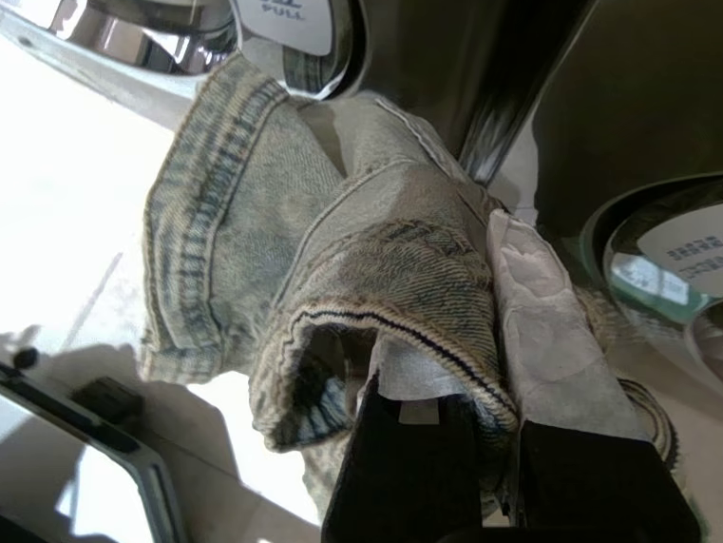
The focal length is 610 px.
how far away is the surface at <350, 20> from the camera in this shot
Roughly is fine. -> 32 cm
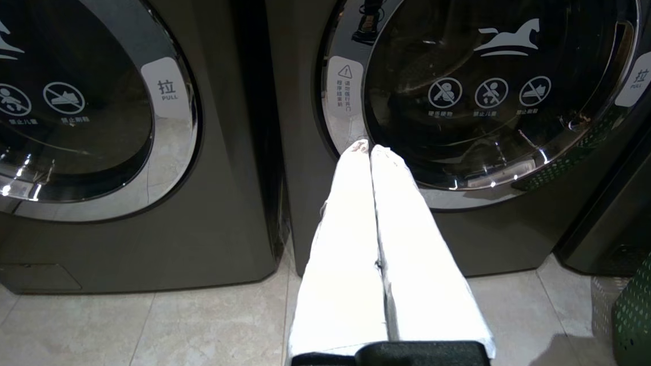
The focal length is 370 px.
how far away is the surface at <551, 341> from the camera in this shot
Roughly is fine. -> 86 cm
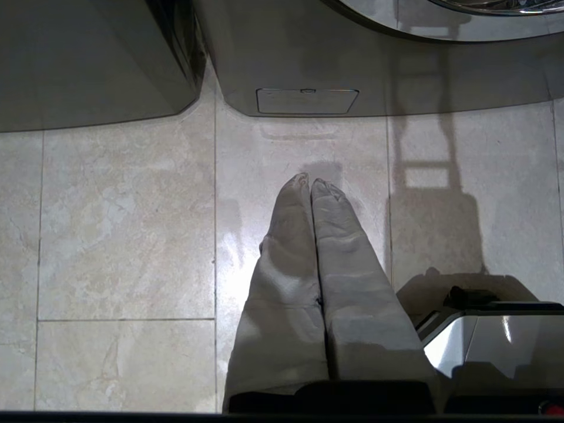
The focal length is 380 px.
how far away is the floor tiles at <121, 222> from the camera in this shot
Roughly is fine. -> 73 cm
